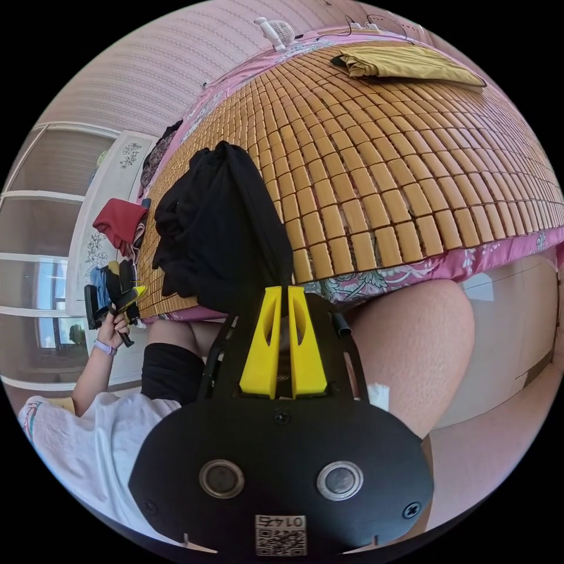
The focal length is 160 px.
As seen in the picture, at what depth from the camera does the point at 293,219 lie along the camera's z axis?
17.8 cm

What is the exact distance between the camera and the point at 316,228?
0.162 metres

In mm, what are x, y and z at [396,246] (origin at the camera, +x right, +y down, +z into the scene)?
(101, -36, 121)

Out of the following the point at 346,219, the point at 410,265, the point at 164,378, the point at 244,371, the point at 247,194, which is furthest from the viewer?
the point at 164,378

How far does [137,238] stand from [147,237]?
2.93 inches

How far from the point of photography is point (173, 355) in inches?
13.50

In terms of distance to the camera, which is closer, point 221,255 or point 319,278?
point 319,278

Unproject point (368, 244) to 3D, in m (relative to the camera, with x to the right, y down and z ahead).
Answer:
(0.079, -0.039, 0.135)

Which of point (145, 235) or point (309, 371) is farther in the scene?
point (145, 235)

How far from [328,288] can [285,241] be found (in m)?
0.067

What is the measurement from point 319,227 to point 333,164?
0.082 m

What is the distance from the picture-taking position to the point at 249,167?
0.653ft

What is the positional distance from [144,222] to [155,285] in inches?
15.32

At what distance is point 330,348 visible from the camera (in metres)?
0.072

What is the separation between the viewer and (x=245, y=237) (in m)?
0.195

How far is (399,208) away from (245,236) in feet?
0.565

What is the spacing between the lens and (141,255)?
57.9 centimetres

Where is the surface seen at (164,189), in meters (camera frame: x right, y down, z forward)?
(-0.487, -0.403, 0.504)

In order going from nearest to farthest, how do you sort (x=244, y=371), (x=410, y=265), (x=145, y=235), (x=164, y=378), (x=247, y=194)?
(x=244, y=371) → (x=410, y=265) → (x=247, y=194) → (x=164, y=378) → (x=145, y=235)

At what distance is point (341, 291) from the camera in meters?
0.152

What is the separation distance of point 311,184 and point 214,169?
169 millimetres

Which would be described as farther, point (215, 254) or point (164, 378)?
point (164, 378)

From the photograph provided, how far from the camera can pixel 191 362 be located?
0.359 m
